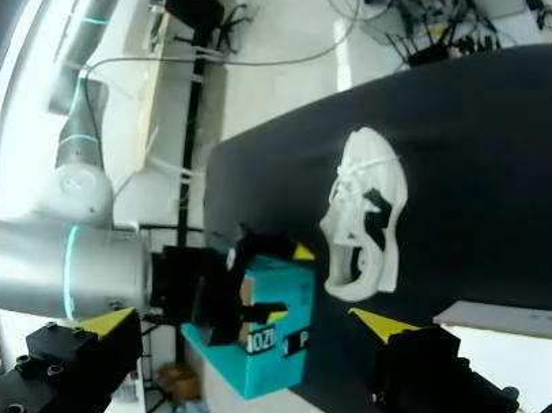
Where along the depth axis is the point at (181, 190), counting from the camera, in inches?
129.0

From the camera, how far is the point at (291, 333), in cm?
56.6

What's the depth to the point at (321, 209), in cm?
60.7

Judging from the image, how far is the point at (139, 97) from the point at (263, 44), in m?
1.622

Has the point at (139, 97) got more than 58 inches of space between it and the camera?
Yes

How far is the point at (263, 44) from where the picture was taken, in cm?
228.2

